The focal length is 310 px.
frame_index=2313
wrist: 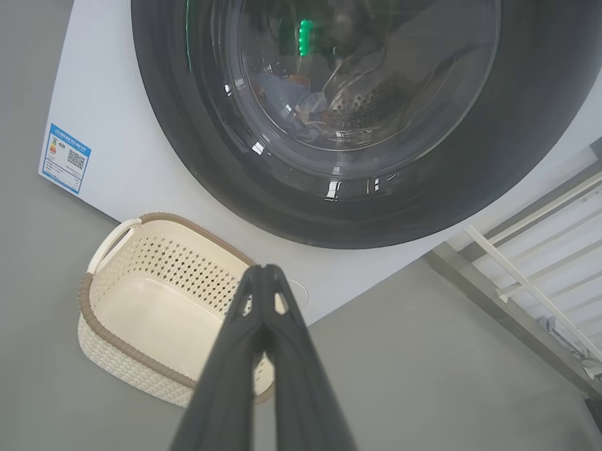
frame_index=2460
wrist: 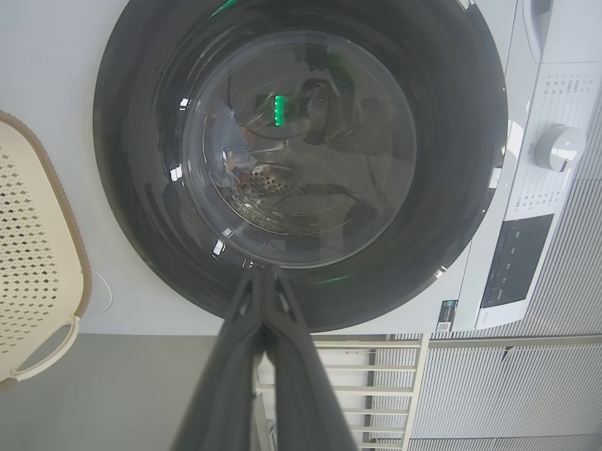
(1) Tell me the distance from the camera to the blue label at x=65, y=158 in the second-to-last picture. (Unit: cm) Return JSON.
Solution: {"result_cm": 47.3}
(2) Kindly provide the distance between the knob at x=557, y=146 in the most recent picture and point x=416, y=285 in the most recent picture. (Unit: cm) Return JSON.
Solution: {"result_cm": 24.8}
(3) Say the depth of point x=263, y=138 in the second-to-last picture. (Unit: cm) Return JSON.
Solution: {"result_cm": 42.5}
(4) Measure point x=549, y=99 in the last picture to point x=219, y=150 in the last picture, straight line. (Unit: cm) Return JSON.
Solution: {"result_cm": 42.4}
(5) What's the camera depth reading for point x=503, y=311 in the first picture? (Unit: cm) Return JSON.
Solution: {"result_cm": 169.0}
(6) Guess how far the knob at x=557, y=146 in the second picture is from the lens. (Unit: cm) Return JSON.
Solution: {"result_cm": 40.8}
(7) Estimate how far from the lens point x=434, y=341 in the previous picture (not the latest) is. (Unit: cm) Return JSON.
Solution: {"result_cm": 113.3}
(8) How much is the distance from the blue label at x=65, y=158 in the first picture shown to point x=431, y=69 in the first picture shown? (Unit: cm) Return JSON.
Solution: {"result_cm": 55.5}
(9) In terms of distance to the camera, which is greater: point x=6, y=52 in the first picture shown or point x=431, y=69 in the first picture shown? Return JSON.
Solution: {"result": "point x=6, y=52 in the first picture shown"}
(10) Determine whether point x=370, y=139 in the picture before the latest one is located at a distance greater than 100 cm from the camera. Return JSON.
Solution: {"result": false}
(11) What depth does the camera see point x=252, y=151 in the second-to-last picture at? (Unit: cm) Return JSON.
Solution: {"result_cm": 41.9}
